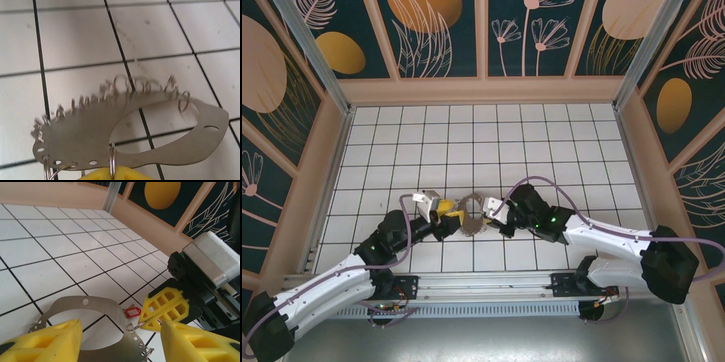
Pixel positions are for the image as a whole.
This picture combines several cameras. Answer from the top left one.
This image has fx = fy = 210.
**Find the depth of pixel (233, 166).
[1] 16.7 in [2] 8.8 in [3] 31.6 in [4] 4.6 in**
2

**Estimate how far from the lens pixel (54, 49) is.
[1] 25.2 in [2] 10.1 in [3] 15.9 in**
2

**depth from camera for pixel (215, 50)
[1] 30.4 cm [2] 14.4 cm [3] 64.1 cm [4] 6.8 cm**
1

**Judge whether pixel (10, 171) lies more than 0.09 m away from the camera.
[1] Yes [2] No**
1

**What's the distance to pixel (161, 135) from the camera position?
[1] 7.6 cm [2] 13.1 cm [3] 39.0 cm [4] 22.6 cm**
4

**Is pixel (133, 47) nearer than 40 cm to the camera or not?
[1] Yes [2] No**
1

